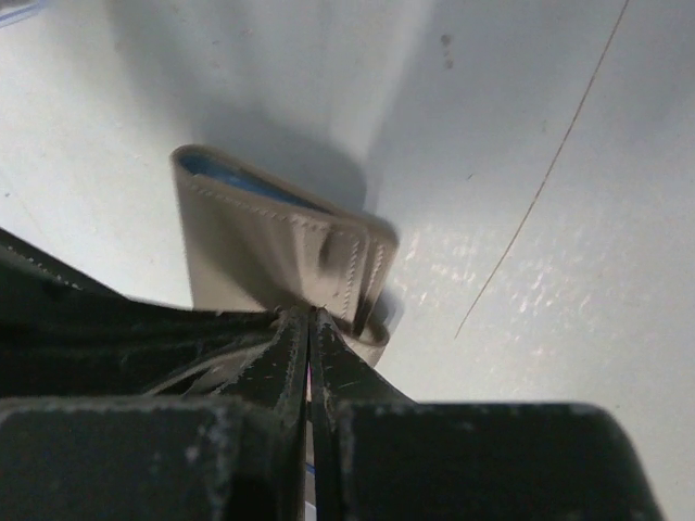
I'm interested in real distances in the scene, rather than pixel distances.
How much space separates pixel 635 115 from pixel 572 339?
0.222 ft

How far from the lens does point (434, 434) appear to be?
1.32 inches

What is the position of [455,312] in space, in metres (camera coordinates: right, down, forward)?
(0.035, 0.017, 0.154)

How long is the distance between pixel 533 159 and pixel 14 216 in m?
0.299

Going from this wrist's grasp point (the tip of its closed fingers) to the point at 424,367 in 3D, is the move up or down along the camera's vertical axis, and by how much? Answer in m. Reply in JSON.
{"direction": "down", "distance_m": 0.023}

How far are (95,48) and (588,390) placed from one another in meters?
0.195

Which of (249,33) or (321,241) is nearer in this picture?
(249,33)

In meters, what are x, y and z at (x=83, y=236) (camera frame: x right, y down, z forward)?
(-0.147, -0.014, 0.247)

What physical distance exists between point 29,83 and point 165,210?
0.075 m

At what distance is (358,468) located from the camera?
0.033 m

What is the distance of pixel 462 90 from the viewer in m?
0.109

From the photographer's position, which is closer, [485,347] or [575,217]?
[575,217]

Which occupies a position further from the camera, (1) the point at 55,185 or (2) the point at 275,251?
(1) the point at 55,185

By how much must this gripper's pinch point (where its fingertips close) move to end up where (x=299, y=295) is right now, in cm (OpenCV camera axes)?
(-0.5, -0.5, 1.4)

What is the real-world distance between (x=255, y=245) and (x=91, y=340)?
59 millimetres

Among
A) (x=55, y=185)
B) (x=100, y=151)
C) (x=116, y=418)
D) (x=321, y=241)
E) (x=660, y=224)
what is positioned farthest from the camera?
(x=55, y=185)

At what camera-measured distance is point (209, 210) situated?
148 millimetres

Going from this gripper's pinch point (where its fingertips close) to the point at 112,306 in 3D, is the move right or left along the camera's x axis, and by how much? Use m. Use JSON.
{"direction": "left", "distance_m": 0.051}

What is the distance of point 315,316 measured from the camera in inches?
5.30

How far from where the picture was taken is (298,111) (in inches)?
5.19

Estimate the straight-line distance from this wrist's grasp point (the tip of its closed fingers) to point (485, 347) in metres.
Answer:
0.060

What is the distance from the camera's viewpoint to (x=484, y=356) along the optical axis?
0.528 feet

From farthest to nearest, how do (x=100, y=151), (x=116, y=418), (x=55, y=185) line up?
(x=55, y=185)
(x=100, y=151)
(x=116, y=418)

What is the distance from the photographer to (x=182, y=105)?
0.150 m

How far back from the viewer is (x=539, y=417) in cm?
3.5

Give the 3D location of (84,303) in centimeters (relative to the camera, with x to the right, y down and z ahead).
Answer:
(-6.8, 1.1, 11.5)

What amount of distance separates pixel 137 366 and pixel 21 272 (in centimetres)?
3.6
